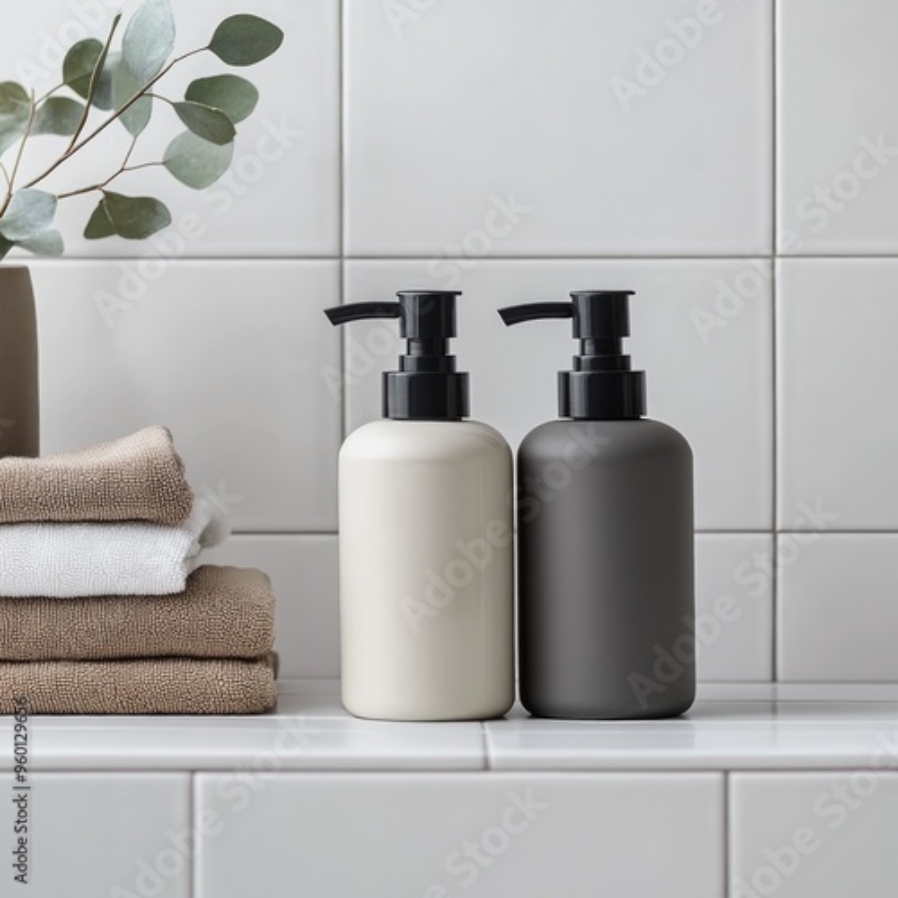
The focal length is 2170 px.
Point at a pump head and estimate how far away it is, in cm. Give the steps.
Position in the image: (421, 358)
Opposite edges: (397, 293), (444, 419)
Size in pixels = √((444 − 397)² + (419 − 293)²) = 134 px
Actual size ≈ 5.8 cm
Depth = focal length × actual size ÷ size in pixels = 2170 × 5.8 ÷ 134 = 93.9 cm
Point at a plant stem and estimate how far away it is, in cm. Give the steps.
Position in the image: (112, 117)
Opposite edges: (26, 185), (207, 47)
Size in pixels = √((207 − 26)² + (185 − 47)²) = 228 px
Actual size ≈ 10.9 cm
Depth = focal length × actual size ÷ size in pixels = 2170 × 10.9 ÷ 228 = 103.7 cm
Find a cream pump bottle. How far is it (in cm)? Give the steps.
Position in the image: (426, 536)
Opposite edges: (415, 291), (430, 719)
Size in pixels = √((430 − 415)² + (719 − 291)²) = 428 px
Actual size ≈ 18.2 cm
Depth = focal length × actual size ÷ size in pixels = 2170 × 18.2 ÷ 428 = 92.3 cm
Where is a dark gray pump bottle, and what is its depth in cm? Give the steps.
Position in the image: (604, 536)
Opposite edges: (593, 291), (611, 715)
Size in pixels = √((611 − 593)² + (715 − 291)²) = 424 px
Actual size ≈ 18.1 cm
Depth = focal length × actual size ÷ size in pixels = 2170 × 18.1 ÷ 424 = 92.6 cm
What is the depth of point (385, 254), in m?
1.10
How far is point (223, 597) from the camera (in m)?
0.94
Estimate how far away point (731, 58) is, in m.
1.10
